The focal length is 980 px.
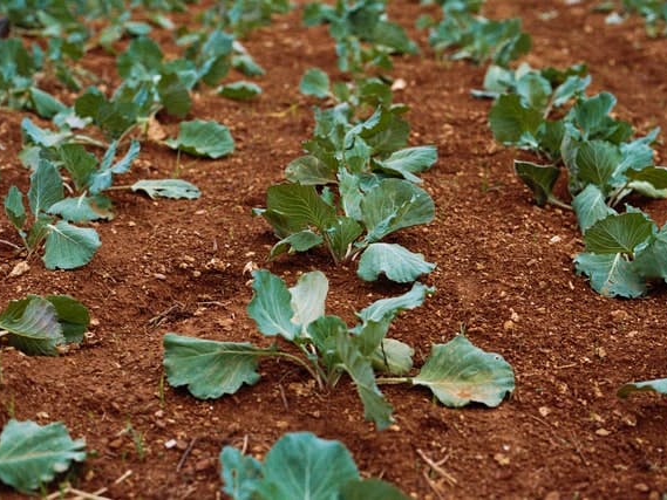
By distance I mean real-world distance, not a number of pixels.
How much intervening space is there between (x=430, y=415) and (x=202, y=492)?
2.11 ft

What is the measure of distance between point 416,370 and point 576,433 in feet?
1.59

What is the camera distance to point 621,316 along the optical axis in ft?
10.2

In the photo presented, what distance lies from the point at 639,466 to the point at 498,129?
198 centimetres

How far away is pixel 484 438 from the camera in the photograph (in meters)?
2.55

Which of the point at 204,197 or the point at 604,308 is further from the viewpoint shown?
the point at 204,197

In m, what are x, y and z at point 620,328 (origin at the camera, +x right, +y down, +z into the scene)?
(0.90, 0.25, 3.06)

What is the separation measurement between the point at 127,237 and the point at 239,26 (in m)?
3.38

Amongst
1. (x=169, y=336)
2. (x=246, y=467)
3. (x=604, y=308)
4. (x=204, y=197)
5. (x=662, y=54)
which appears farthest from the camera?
(x=662, y=54)

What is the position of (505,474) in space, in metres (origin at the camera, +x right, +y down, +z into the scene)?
(0.43, 0.56, 2.43)

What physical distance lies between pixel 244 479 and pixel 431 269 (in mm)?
1171

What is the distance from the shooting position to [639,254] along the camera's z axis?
3.20 m

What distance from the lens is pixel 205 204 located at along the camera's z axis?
3891 mm

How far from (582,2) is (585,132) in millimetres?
4037

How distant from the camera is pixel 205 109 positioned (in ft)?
16.6

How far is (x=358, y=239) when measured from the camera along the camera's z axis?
3.49 meters

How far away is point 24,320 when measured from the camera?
2857 millimetres

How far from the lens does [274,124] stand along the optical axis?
191 inches

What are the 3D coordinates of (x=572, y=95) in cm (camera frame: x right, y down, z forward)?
(114, -74, 465)

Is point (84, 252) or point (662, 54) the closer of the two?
point (84, 252)

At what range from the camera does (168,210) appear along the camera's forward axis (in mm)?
3852

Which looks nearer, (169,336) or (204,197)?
(169,336)

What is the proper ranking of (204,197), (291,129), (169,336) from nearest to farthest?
(169,336), (204,197), (291,129)
